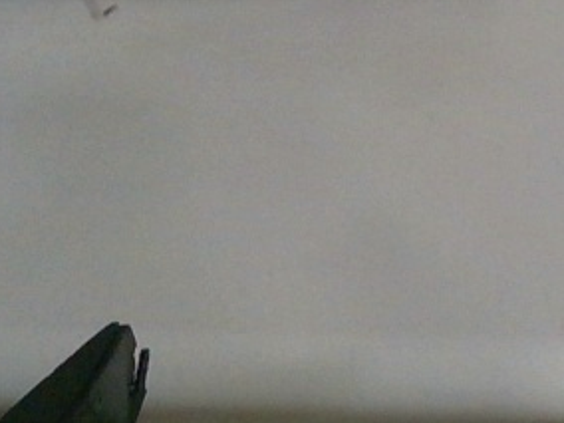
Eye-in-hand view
When the point at x=366, y=420 and the point at x=433, y=106 are compared by camera distance, the farther is the point at x=433, y=106.
Between the point at x=70, y=372 and the point at x=199, y=292, the distance is 17.1 centimetres.
The estimated depth of the point at x=302, y=400 from the camera is 23.9 centimetres.
The point at x=211, y=112 is at a depth of 35.2 centimetres.
In camera coordinates, the point at x=70, y=372 has a depth of 9.1 centimetres.
The point at x=439, y=261 appears at a camera distance of 26.5 centimetres.
